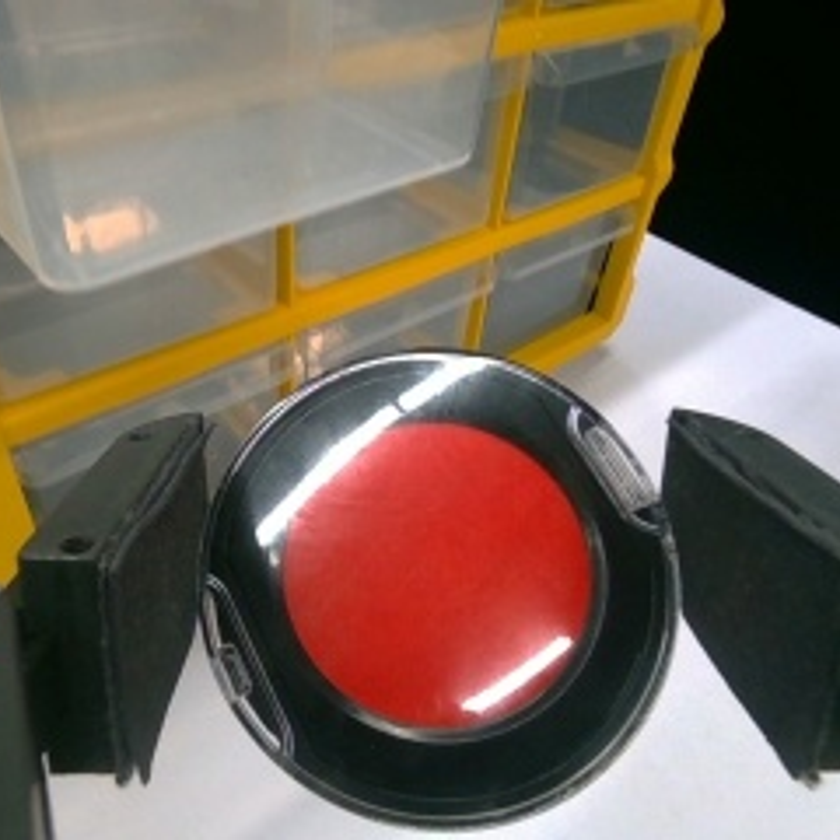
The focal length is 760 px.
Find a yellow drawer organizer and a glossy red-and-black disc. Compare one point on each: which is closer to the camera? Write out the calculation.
Yellow drawer organizer: at (316, 316), depth ≈ 32.0 cm
Glossy red-and-black disc: at (439, 582), depth ≈ 8.4 cm
Depths: 8.4 < 32.0
Closer: glossy red-and-black disc
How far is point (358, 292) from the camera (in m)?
0.329
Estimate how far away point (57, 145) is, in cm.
13.4
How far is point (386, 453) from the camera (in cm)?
8.9
